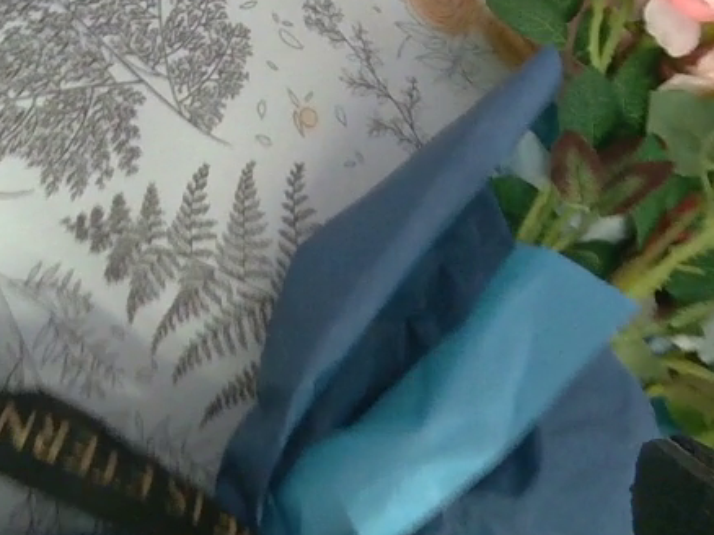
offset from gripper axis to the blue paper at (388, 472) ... 0.022 m to the right, 0.064 m down
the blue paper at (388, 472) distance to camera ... 0.181 m
